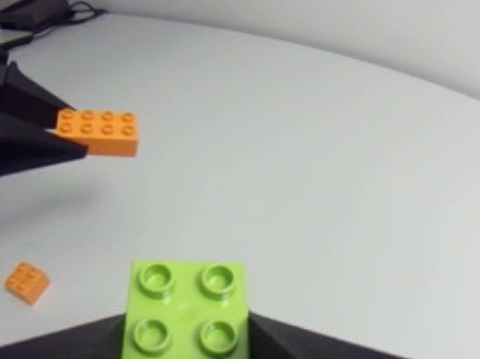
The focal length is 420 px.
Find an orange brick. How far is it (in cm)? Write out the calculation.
Position in the image: (102, 130)
Opposite edges: (56, 130), (135, 135)
Apparent size = √((135 − 56)² + (135 − 130)²) = 79 px
True size ≈ 6.2 cm
Depth = focal length × true size / apparent size = 420 × 6.2 / 79 = 33.0 cm
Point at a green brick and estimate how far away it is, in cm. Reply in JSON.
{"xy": [184, 346], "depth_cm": 10.1}
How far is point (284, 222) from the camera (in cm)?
40.7
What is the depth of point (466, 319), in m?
0.299
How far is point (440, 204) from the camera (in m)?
0.391
